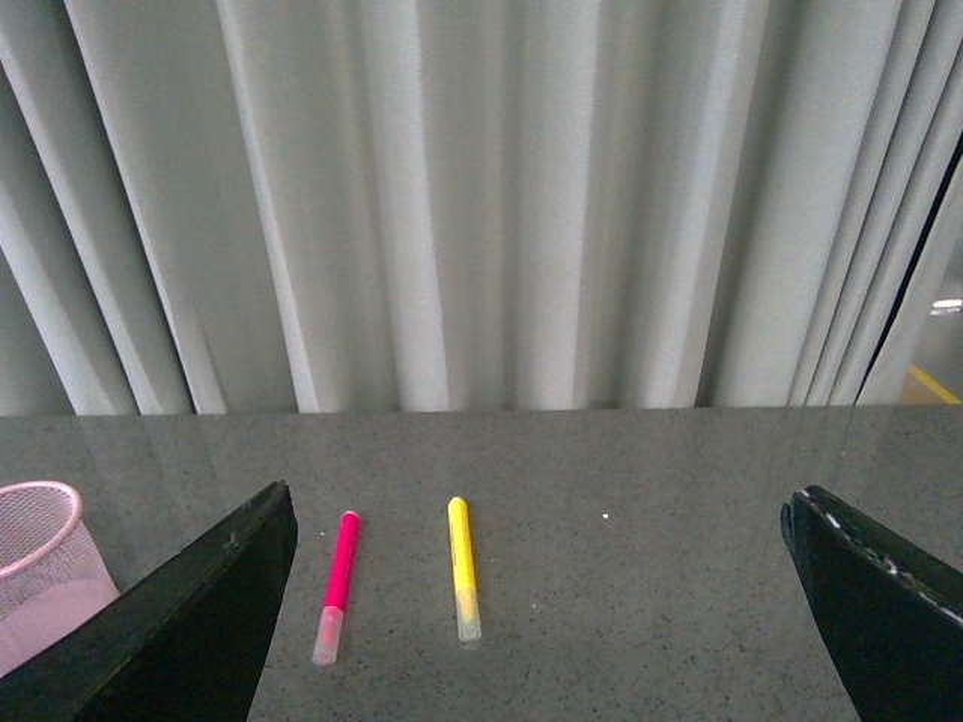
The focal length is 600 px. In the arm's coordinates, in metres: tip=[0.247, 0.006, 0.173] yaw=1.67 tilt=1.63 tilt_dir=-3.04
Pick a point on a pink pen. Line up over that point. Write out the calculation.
Pink pen: pixel (336, 579)
Spot straight below the gripper: below the image
Offset right in the image ~ -0.125 m
Offset up in the image ~ 0.242 m
Image right, in the arm's axes = (cos(yaw), sin(yaw)) = (cos(1.67), sin(1.67)) = (-0.099, 0.995)
Image up, in the arm's axes = (-sin(yaw), cos(yaw)) = (-0.995, -0.099)
Move = offset right * image right + offset up * image up = -0.125 * (-0.099, 0.995) + 0.242 * (-0.995, -0.099) = (-0.228, -0.148) m
Goal = tip + move = (0.247, 0.006) + (-0.228, -0.148) = (0.019, -0.142) m
Length of the move = sqrt((-0.228)**2 + (-0.148)**2) = 0.272 m
Lined up before moving (within 0.02 m)? 0.272 >= 0.02, so no
